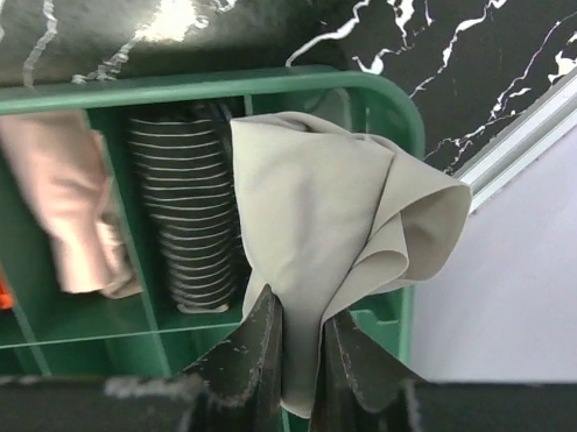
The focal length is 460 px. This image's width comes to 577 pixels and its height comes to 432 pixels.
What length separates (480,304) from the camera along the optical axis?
0.316 meters

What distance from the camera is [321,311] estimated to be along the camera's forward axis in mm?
117

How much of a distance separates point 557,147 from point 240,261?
8.00 inches

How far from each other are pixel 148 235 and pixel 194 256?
2.4 centimetres

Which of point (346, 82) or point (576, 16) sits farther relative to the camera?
point (576, 16)

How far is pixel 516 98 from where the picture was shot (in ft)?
0.831

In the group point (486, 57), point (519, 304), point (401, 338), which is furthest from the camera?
point (519, 304)

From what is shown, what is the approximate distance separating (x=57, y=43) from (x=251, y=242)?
0.172 metres

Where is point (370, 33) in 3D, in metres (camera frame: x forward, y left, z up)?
(0.234, -0.042, 0.093)

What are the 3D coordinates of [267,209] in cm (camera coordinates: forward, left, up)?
(11.7, 0.5, 0.2)

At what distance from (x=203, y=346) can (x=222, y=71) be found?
154 mm

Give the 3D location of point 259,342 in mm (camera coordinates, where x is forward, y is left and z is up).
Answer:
(92, 6, -26)

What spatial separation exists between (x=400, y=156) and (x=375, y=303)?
0.404 feet

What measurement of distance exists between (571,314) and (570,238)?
2.89 inches

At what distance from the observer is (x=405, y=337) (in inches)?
8.56

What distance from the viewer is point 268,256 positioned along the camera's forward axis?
0.390ft

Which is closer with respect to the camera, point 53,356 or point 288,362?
point 288,362

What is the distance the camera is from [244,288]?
0.776 feet

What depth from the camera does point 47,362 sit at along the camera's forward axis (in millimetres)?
232

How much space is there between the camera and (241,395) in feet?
0.207

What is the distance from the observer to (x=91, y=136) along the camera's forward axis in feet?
0.691

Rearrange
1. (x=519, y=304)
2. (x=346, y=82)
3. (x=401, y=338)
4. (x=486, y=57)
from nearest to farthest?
1. (x=346, y=82)
2. (x=401, y=338)
3. (x=486, y=57)
4. (x=519, y=304)
